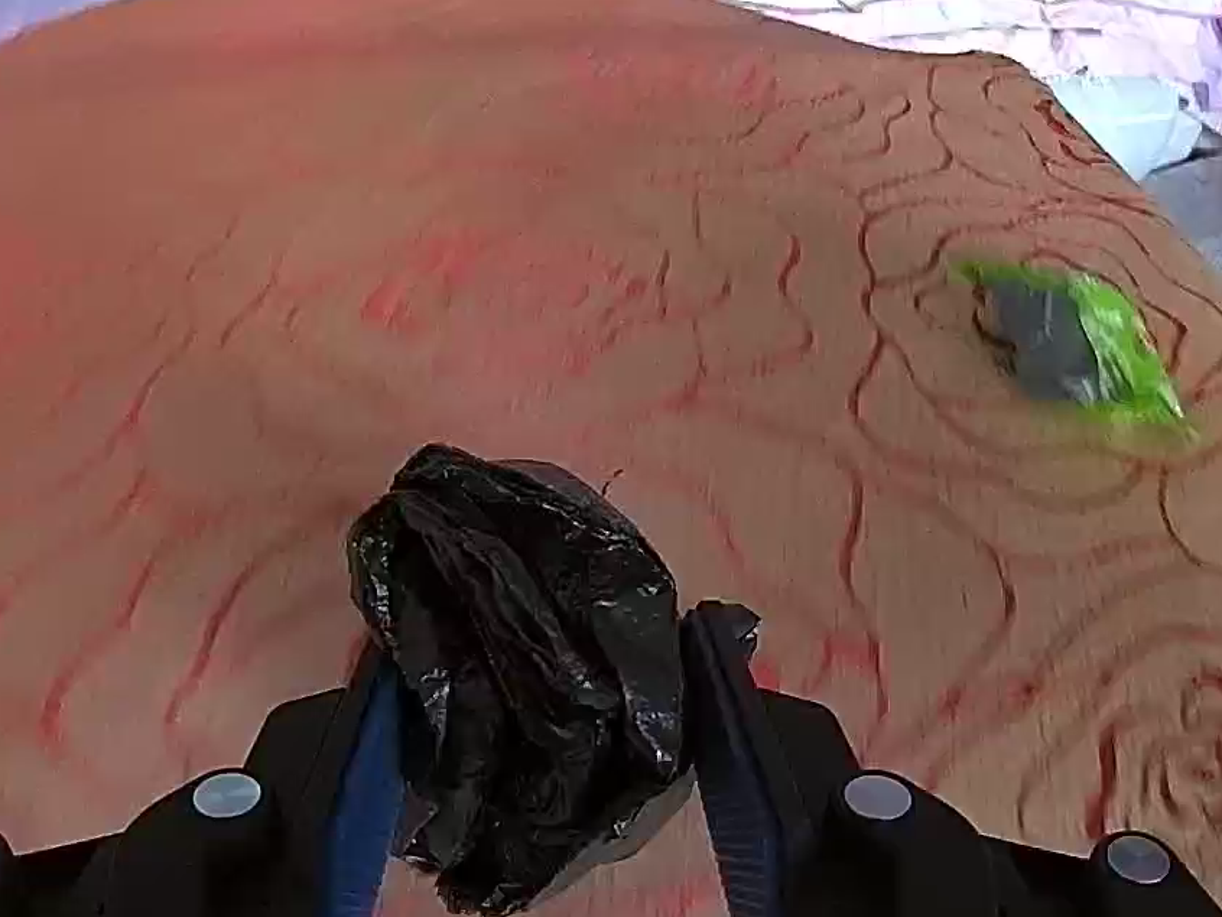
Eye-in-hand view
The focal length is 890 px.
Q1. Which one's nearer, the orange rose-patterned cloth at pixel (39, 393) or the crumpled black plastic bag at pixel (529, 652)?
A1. crumpled black plastic bag

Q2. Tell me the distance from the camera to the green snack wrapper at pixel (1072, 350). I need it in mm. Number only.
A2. 178

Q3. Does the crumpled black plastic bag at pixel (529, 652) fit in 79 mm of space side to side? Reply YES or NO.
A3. YES.

